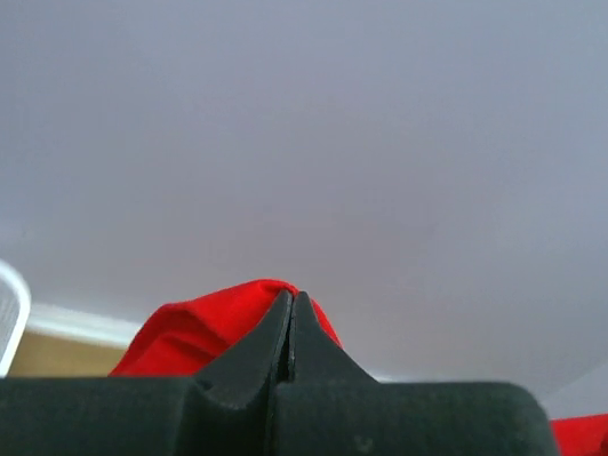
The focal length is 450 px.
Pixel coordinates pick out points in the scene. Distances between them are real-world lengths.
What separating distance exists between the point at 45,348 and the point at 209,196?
297mm

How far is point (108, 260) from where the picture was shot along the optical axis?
0.541 m

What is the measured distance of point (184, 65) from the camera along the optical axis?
395mm

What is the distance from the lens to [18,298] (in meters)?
0.496

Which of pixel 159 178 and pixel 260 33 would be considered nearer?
pixel 260 33

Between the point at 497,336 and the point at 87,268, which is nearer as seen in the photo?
the point at 87,268

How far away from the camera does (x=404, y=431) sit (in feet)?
0.098

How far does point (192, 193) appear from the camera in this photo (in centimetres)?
48.7

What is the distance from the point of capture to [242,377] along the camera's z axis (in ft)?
0.256

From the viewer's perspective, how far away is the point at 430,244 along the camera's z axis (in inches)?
22.55

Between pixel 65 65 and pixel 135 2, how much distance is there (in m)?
0.084

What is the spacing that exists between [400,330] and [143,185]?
44.6cm

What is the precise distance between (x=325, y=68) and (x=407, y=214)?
0.208m

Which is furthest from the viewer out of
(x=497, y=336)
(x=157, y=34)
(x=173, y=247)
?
(x=497, y=336)

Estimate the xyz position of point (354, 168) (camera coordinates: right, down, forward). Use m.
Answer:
(0.055, -0.063, 0.484)

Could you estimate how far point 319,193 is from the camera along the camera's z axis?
1.647 ft

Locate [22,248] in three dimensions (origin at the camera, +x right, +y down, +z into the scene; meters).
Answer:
(-0.326, 0.024, 0.519)

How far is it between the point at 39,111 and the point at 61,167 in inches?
2.39

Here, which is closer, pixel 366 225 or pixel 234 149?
pixel 234 149

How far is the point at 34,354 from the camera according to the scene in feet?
1.783

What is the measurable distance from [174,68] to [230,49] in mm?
52

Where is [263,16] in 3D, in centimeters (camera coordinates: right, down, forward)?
(-3.3, -17.5, 37.6)

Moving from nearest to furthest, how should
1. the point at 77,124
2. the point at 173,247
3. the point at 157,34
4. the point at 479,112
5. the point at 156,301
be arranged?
the point at 157,34 → the point at 77,124 → the point at 479,112 → the point at 173,247 → the point at 156,301
